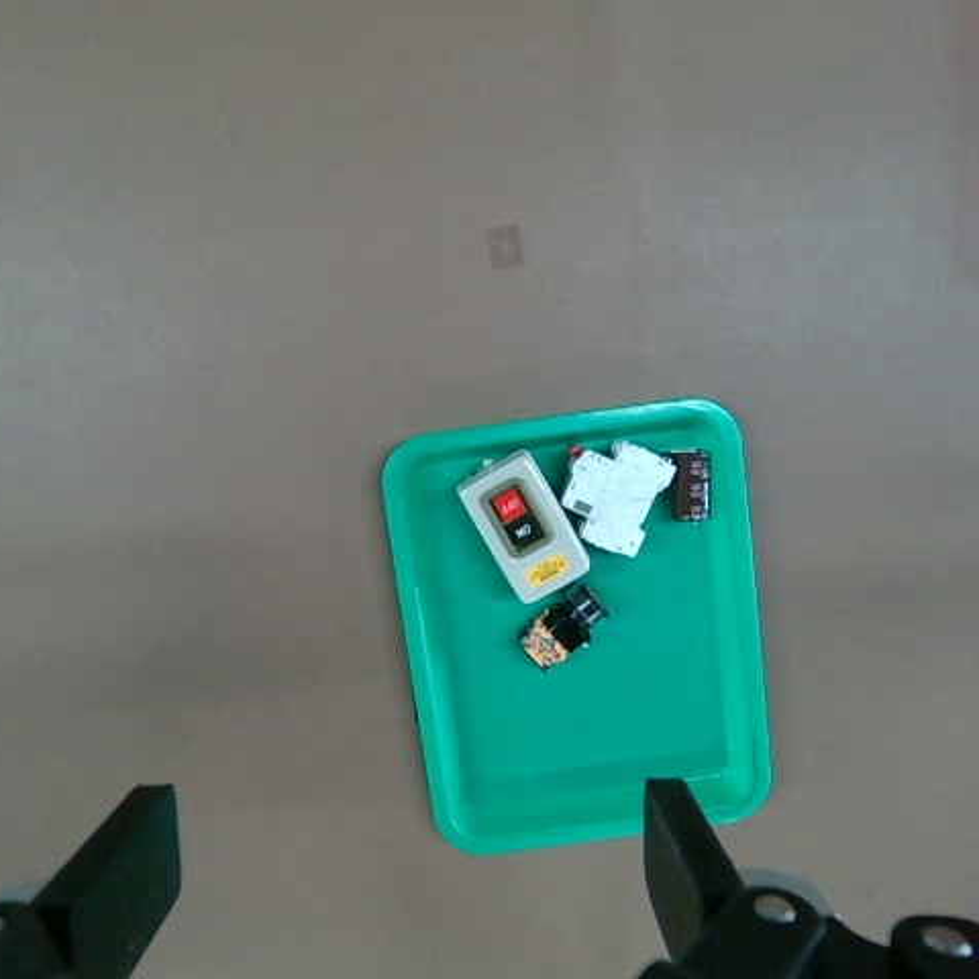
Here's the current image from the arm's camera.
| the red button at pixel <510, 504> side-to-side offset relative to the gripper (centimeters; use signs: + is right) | +4.1 |
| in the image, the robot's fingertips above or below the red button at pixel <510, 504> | below |
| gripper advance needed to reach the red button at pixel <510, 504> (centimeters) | 39.1 |
